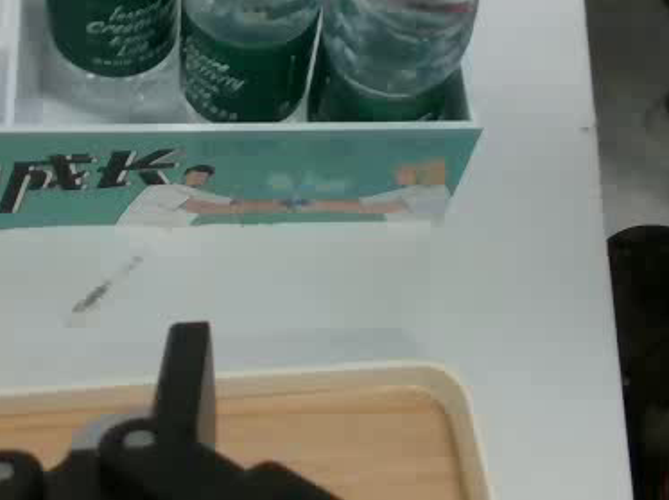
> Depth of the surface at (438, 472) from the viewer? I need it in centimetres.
47.1 centimetres
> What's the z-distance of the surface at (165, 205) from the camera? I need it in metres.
0.479 metres
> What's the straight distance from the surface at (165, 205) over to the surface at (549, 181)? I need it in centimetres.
19.6 centimetres
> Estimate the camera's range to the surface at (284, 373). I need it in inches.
18.1 inches
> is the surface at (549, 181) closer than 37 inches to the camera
yes
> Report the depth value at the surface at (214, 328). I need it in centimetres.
48.2 centimetres
